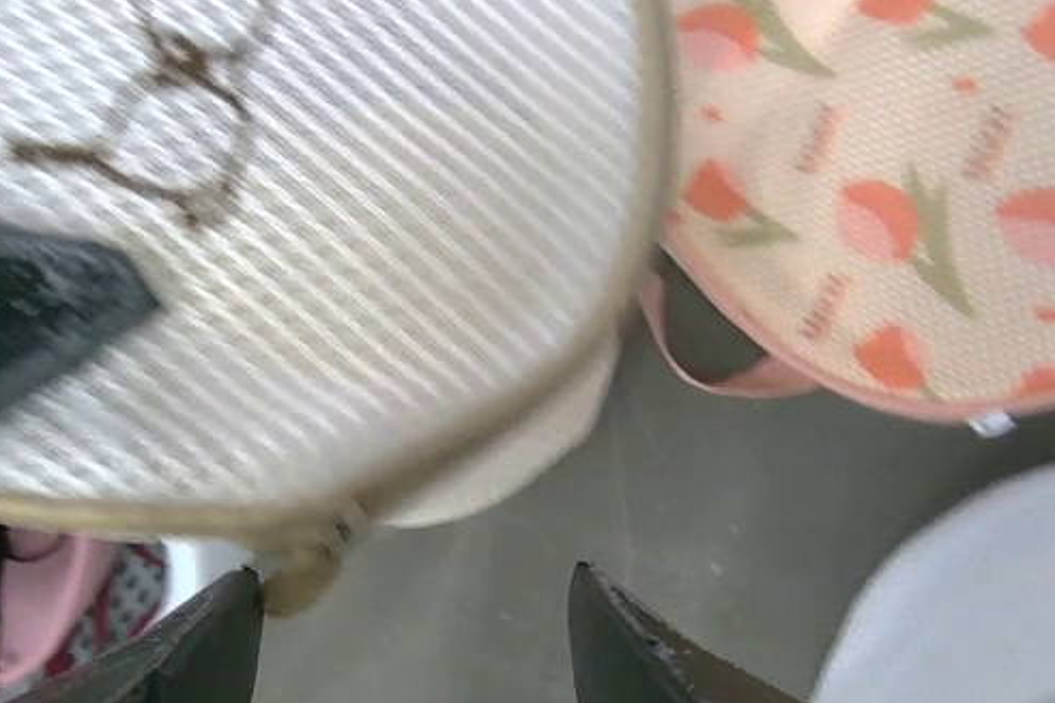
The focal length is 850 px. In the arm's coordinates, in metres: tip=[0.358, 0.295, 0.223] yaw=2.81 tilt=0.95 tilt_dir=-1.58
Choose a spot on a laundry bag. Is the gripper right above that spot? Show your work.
Laundry bag: at (901, 205)
Going straight down, the gripper lands at: (625, 526)
Gap right in the picture: about 0.094 m
Gap up in the picture: about 0.107 m
Picture right, in the arm's axes = (cos(yaw), sin(yaw)) = (cos(2.81), sin(2.81)) = (-0.946, 0.326)
Picture up, in the arm's axes = (-sin(yaw), cos(yaw)) = (-0.326, -0.946)
Move = gap right * picture right + gap up * picture up = 0.094 * (-0.946, 0.326) + 0.107 * (-0.326, -0.946) = (-0.124, -0.071) m
Target = tip + move = (0.358, 0.295) + (-0.124, -0.071) = (0.234, 0.224) m
Length of the move = sqrt((-0.124)^2 + (-0.071)^2) = 0.143 m
Lined up (within 0.02 m)? 0.143 >= 0.02, so no
